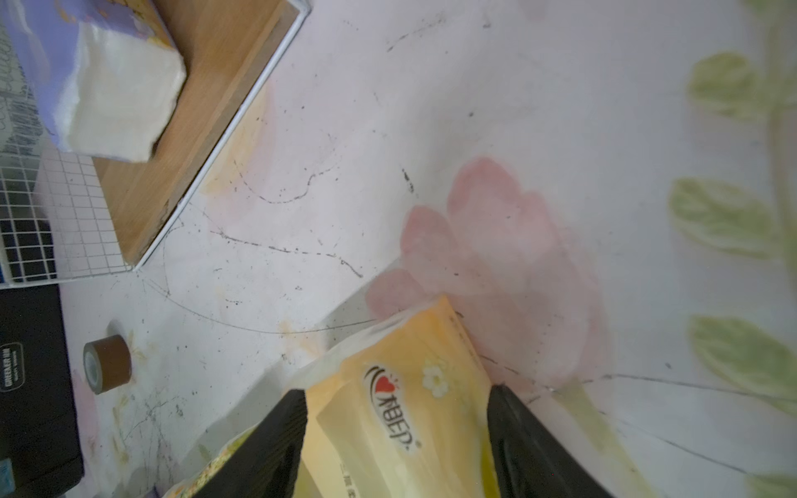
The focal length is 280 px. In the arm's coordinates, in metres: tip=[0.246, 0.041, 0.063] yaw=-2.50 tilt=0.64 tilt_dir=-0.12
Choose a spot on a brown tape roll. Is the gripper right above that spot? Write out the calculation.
Brown tape roll: at (106, 353)
Going straight down, the gripper lands at: (396, 402)
Gap right in the image ≈ -0.389 m
Gap up in the image ≈ -0.078 m (measured in the arm's xy plane; from this camera angle, the point appears above the landing spot)
Image right, in the arm's axes = (cos(yaw), sin(yaw)) = (cos(-2.50), sin(-2.50)) = (-0.801, -0.598)
Image up, in the arm's axes = (-sin(yaw), cos(yaw)) = (0.598, -0.801)
Move = gap right × image right + gap up × image up = -0.389 × (-0.801, -0.598) + (-0.078) × (0.598, -0.801) = (0.265, 0.295) m
Goal = tip + move = (0.246, 0.041) + (0.265, 0.295) = (0.511, 0.336) m
Length of the move = √(0.265² + 0.295²) = 0.397 m
Lined up (within 0.02 m)? 0.397 ≥ 0.02, so no
